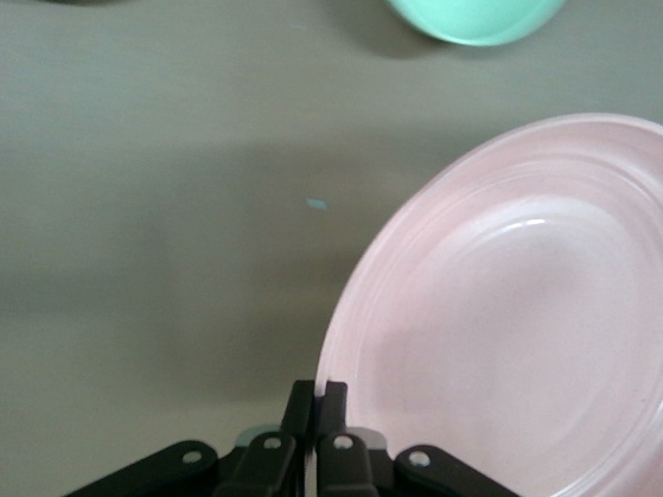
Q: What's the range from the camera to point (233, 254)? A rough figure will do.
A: 35 cm
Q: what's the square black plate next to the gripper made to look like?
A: the plate is actually round and pale pink
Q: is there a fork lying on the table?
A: no, there's no fork in view.
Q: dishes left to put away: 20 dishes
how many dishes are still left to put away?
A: there are 20 dishes left to put away.
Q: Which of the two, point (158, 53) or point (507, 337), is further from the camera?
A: point (158, 53)
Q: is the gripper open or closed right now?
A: it looks closed
